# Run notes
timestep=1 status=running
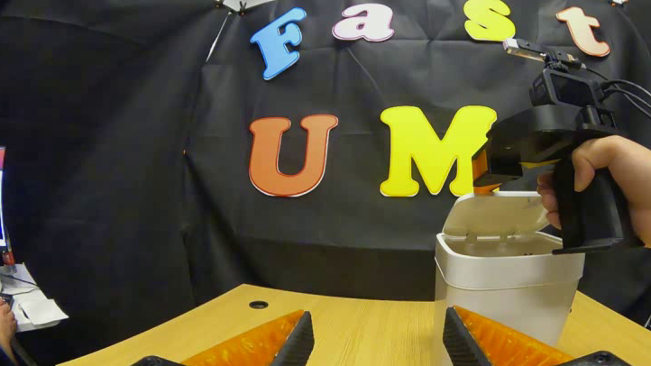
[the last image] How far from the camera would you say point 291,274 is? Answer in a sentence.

That's 32 inches.

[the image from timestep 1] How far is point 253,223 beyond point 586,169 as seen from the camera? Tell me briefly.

27 inches, approximately.

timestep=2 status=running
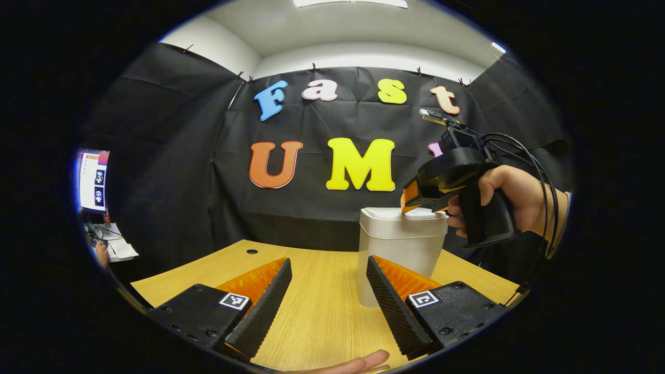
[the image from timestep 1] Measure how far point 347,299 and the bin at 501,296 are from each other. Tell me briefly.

About 22 inches apart.

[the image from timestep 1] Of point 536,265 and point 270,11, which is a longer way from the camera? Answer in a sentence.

Point 270,11 is deeper.

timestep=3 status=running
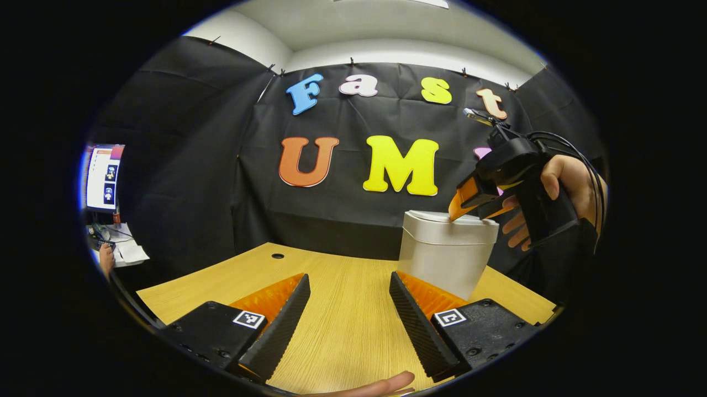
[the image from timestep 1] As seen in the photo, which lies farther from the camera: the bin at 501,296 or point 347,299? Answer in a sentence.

My answer is point 347,299.

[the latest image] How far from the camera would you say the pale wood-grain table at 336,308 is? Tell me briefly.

14 inches, roughly.

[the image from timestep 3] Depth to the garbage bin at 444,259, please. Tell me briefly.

10 inches or so.

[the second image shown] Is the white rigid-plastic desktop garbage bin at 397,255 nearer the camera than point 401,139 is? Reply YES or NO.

YES

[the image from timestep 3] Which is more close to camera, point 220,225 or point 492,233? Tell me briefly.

Point 492,233, I think.

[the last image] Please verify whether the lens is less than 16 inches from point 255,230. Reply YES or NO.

NO

